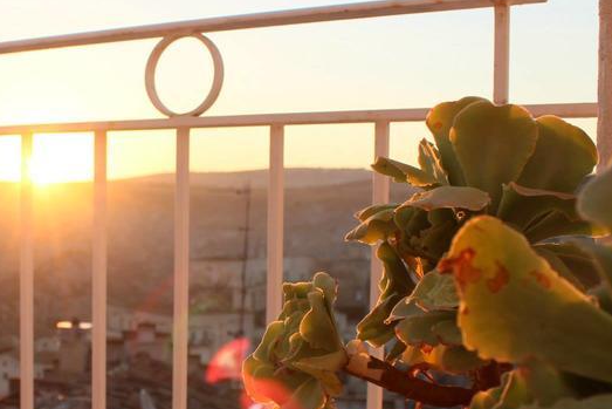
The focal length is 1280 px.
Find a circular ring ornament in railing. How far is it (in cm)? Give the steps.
Position in the image: (212, 86)
Edge pixels: (157, 109), (210, 41)
Span in the image = √((210 − 157)² + (109 − 41)²) = 86 px
Real span ≈ 10.3 cm
Depth = focal length × real span / span in the image = 1280 × 10.3 / 86 = 153.3 cm
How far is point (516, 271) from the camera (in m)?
0.755
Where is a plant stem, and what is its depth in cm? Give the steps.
Position in the image: (405, 382)
Edge pixels: (343, 365), (470, 402)
Span in the image = √((470 − 343)² + (402 − 365)²) = 132 px
Real span ≈ 10.2 cm
Depth = focal length × real span / span in the image = 1280 × 10.2 / 132 = 98.9 cm
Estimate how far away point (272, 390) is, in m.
0.971
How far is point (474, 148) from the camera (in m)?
0.940
